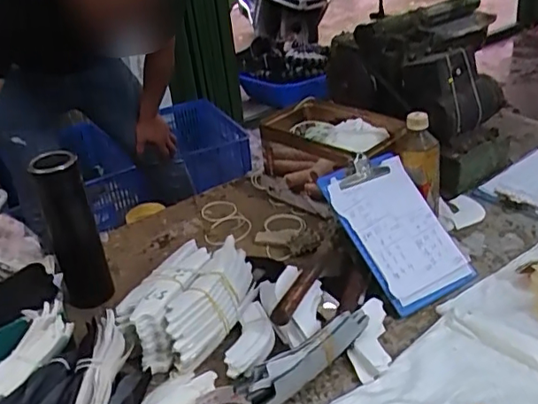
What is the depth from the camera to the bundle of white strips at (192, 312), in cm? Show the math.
Edge pixels: (142, 363), (251, 264)
True span parallel to the image plane ≈ 19.6 cm
Span in pixels = √((251 − 142)² + (363 − 264)²) = 147 px
Focal length ≈ 570 px
Depth = focal length × true span / span in pixels = 570 × 19.6 / 147 = 76.0 cm
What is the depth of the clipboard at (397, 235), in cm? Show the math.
Edge pixels: (343, 168), (429, 304)
True span parallel to the image plane ≈ 22.9 cm
Span in pixels = √((429 − 343)² + (304 − 168)²) = 161 px
Depth = focal length × true span / span in pixels = 570 × 22.9 / 161 = 81.1 cm
